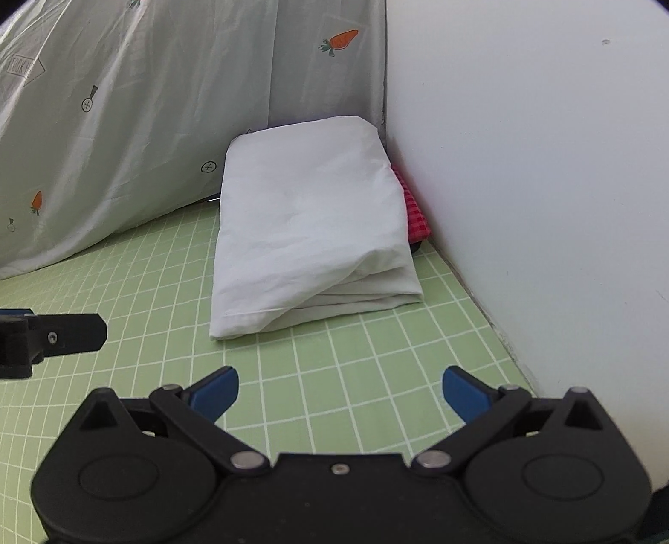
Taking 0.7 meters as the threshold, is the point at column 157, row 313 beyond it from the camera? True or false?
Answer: false
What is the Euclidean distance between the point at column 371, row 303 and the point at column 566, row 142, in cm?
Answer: roughly 24.8 centimeters
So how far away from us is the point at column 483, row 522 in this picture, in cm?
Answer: roughly 3.5 centimeters
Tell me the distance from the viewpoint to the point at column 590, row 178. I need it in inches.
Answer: roughly 6.2 inches
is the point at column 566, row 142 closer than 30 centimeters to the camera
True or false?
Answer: true
